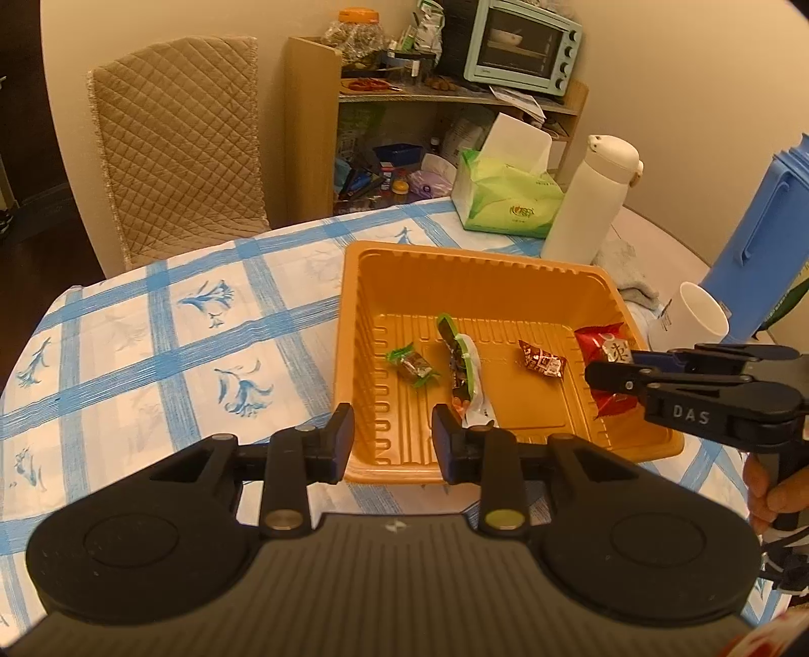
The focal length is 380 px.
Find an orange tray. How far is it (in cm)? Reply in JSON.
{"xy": [501, 299], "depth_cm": 36.6}
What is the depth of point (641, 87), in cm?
81.3
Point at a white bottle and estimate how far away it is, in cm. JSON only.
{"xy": [611, 165], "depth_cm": 33.3}
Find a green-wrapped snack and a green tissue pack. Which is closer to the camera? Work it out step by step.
Green-wrapped snack: pixel (414, 368), depth ≈ 31.0 cm
Green tissue pack: pixel (495, 197), depth ≈ 44.7 cm
Depths: 31.0 < 44.7
Closer: green-wrapped snack
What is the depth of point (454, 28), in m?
0.839
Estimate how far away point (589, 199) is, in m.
0.372
